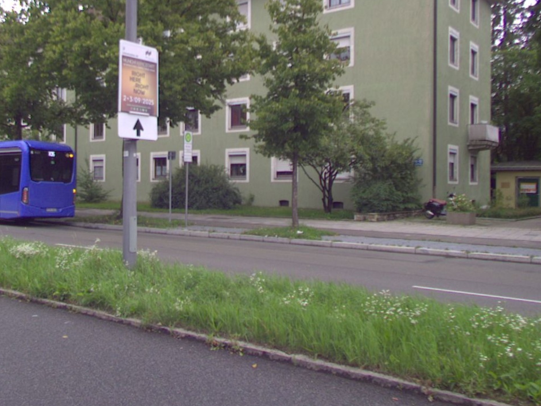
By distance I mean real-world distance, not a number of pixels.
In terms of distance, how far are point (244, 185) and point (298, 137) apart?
16106 mm

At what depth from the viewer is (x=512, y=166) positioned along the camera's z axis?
3922cm

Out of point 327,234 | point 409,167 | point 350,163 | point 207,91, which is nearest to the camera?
point 327,234

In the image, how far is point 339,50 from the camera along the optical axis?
1870 cm

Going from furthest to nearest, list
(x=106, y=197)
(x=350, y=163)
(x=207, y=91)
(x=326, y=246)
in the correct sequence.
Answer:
(x=106, y=197), (x=350, y=163), (x=207, y=91), (x=326, y=246)

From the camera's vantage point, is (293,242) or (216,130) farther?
(216,130)

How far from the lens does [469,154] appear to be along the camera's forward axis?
33048 millimetres

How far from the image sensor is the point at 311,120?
57.0ft

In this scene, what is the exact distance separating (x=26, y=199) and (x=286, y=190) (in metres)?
15.2

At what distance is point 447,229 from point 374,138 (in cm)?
593

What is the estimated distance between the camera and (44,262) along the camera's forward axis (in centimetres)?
705

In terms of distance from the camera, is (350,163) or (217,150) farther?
(217,150)

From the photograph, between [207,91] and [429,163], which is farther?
[429,163]

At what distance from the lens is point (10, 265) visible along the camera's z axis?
24.2ft

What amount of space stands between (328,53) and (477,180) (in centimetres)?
1907

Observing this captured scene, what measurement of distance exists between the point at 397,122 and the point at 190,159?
1199cm

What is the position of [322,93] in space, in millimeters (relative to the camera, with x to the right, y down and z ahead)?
(1451, -3094, 16864)

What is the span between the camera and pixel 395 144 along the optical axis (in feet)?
83.8

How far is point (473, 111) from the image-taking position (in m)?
34.5

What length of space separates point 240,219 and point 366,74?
1017cm

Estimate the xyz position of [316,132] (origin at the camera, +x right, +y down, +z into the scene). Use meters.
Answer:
(1.42, -2.18, 18.47)

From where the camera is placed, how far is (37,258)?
7.42 m

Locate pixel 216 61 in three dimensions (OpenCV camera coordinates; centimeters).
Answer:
(-193, -496, 2033)
